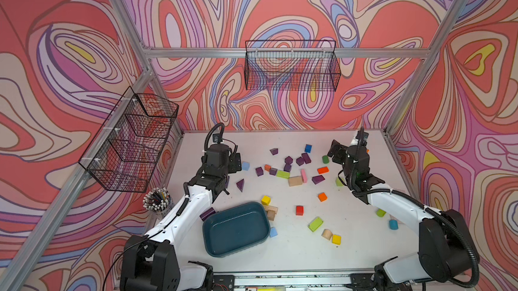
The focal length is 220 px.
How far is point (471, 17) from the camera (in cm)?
74.2
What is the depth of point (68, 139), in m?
0.595
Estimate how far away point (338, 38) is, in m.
0.898
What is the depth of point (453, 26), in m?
0.812
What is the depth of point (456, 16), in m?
0.791
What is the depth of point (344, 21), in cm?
84.8
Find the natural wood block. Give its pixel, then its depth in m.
(294, 181), 1.017 m
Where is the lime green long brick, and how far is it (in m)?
(285, 175), 1.039 m
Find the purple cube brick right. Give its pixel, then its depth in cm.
(306, 159), 109.6 cm
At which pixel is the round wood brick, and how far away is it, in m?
(327, 233), 0.861 m
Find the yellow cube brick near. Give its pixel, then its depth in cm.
(336, 239), 85.3 cm
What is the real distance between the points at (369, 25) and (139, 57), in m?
0.934
